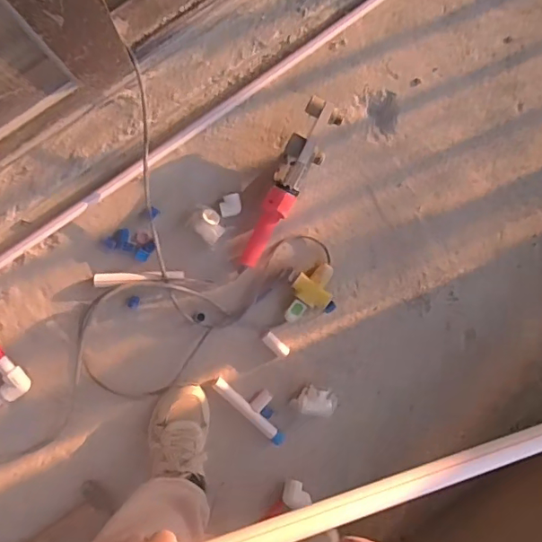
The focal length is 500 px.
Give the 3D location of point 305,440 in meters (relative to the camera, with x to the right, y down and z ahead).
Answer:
(0.073, 0.358, 1.066)

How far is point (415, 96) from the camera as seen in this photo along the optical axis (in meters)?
1.045

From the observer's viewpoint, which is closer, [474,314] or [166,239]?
[166,239]

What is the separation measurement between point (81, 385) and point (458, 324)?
79.3 cm

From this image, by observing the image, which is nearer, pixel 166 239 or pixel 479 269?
pixel 166 239

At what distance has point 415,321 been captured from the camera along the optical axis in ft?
3.549

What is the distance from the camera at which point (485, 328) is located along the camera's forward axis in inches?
43.33

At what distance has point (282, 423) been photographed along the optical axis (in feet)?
3.490

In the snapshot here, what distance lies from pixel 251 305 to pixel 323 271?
160 millimetres

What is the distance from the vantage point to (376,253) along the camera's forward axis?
3.491 ft

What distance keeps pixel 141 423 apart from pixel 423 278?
657mm

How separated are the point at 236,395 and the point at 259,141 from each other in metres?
0.512

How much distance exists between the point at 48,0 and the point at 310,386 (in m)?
0.797

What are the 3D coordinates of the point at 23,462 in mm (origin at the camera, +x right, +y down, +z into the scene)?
(-492, 381, 1002)

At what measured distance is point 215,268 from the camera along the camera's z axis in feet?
3.314

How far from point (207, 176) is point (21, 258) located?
0.389 metres

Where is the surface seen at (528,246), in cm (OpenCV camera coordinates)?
(56.2, -5.4, 109.7)

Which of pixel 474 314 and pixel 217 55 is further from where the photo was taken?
pixel 474 314

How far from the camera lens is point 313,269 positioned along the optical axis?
1.015 metres

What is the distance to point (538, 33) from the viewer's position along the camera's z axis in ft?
3.531

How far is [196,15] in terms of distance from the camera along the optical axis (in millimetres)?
864
